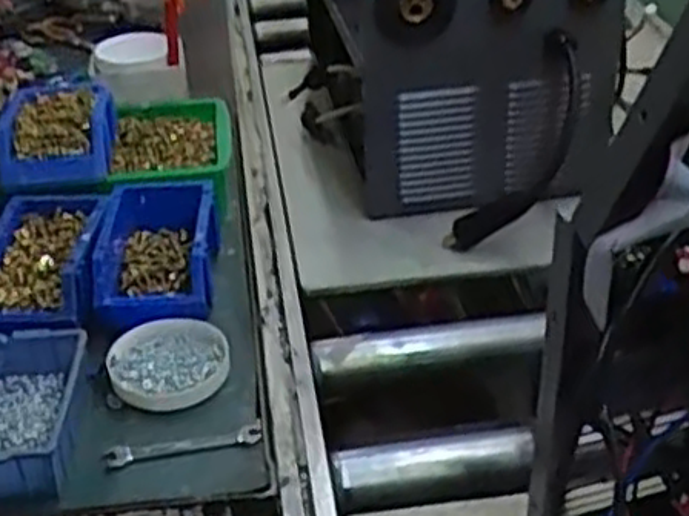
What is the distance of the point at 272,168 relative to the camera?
4.162ft

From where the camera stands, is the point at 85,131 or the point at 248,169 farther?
the point at 248,169

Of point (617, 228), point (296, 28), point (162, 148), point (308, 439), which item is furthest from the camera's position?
point (296, 28)

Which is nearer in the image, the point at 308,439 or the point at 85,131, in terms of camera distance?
the point at 308,439

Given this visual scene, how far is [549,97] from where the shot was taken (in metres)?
1.050

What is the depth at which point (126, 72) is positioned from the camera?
1.199m

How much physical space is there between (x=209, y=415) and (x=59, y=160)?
38.2 cm

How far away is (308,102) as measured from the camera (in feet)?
4.449

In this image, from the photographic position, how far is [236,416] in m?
0.789

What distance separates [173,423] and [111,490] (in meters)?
0.078

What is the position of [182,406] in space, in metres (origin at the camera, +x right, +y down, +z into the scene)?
(-0.137, 0.125, 0.804)

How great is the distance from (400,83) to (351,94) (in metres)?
0.260

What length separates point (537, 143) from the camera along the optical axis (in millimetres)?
1087

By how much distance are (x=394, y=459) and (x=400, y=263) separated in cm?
29.0

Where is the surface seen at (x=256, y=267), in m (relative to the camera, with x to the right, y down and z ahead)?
(-0.094, 0.011, 1.012)

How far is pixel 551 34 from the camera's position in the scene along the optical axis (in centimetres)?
100.2

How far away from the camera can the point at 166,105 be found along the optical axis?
119.1cm

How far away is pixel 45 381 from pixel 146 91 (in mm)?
517

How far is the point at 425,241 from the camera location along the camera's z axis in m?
1.081

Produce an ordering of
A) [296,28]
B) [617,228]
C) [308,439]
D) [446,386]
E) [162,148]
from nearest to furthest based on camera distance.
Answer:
1. [617,228]
2. [308,439]
3. [446,386]
4. [162,148]
5. [296,28]

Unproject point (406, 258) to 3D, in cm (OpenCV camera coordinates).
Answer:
(6.7, 0.1, 104.2)

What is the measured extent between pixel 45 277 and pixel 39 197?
0.117m

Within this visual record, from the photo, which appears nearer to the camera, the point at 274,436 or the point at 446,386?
the point at 274,436
